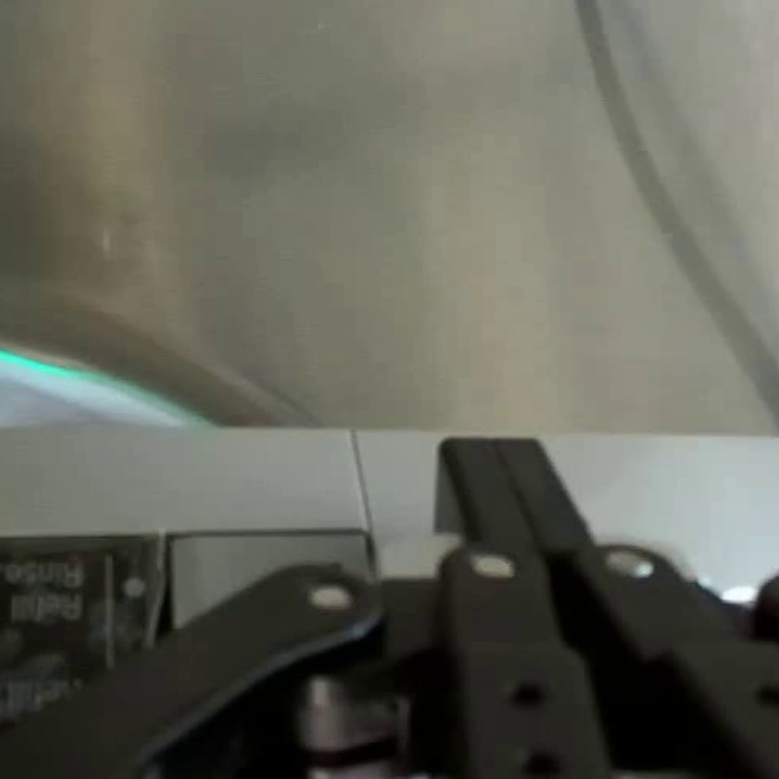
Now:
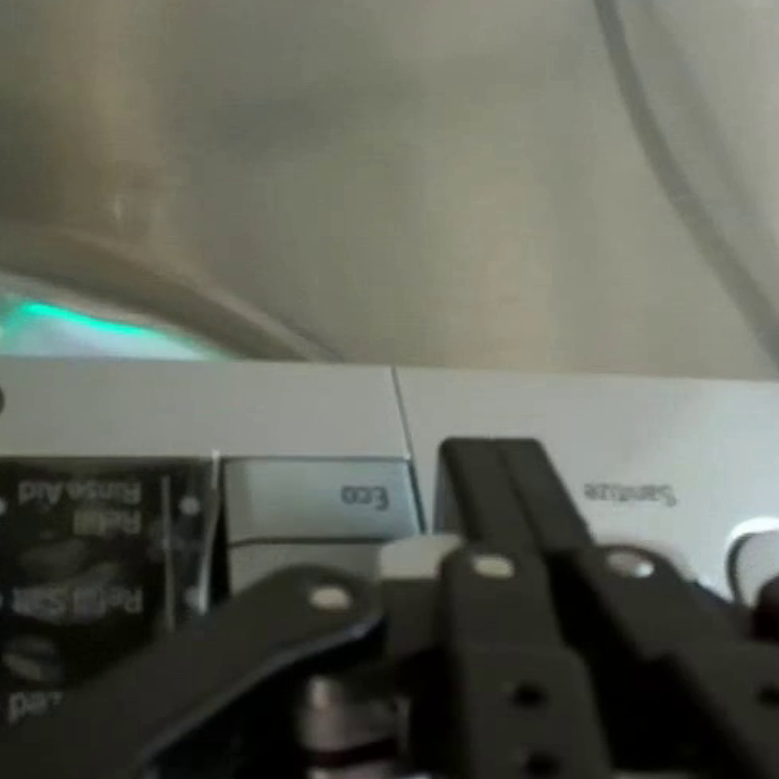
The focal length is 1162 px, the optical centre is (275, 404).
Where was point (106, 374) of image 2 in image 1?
[50, 445]
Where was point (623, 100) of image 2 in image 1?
[604, 128]
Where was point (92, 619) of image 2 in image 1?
[28, 716]
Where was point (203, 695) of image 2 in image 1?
on the gripper
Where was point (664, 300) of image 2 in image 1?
[645, 342]
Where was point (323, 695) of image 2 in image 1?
on the gripper
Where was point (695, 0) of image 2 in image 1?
[681, 21]
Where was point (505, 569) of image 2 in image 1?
on the gripper
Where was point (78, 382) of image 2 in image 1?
[20, 454]
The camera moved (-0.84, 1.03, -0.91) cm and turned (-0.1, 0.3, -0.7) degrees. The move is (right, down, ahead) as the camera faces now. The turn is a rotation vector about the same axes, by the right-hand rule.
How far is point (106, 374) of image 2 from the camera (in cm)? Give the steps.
Match in image 1: (50, 445)
Lens distortion: small
Corrected for the turn = (50, 445) rotated by (0.1, -0.3, 0.7) degrees = (43, 440)
Shift in y = 440 − 374 = 66 px
Pixels from centre = 440 − 404 = 36 px
Depth = (focal length × move down − pixels from centre × move ahead) / shift = (1162 × 1.03 − 36 × (-0.91)) / 66 = (1196.86 − (-32.76)) / 66 = 1229.62 / 66 = 18.6 cm
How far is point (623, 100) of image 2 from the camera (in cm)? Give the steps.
Match in image 1: (604, 128)
Lens distortion: small
Corrected for the turn = (604, 128) rotated by (0.1, -0.3, 0.7) degrees = (601, 130)
Shift in y = 130 − 100 = 30 px
Pixels from centre = 130 − 404 = -274 px
Depth = (focal length × move down − pixels from centre × move ahead) / shift = (1162 × 1.03 − (-274) × (-0.91)) / 30 = (1196.86 − 249.34) / 30 = 947.52 / 30 = 31.6 cm
